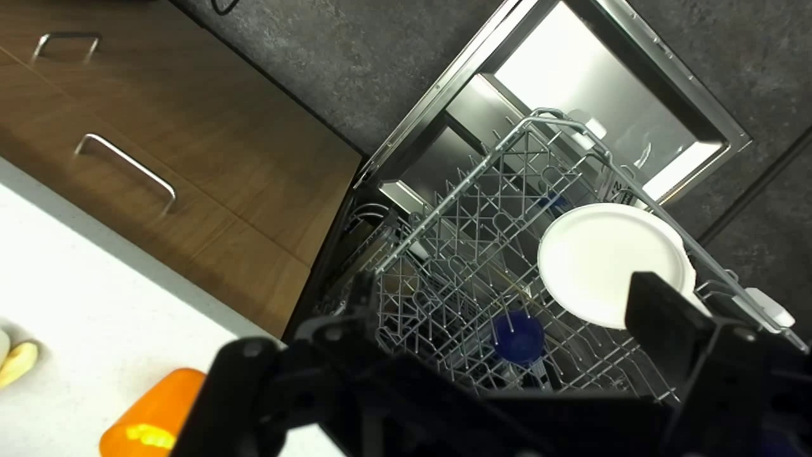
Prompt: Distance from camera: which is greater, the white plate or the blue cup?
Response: The blue cup.

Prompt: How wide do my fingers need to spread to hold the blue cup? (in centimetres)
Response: 8.0 centimeters.

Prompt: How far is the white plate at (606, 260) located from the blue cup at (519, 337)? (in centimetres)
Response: 18.4 centimeters.

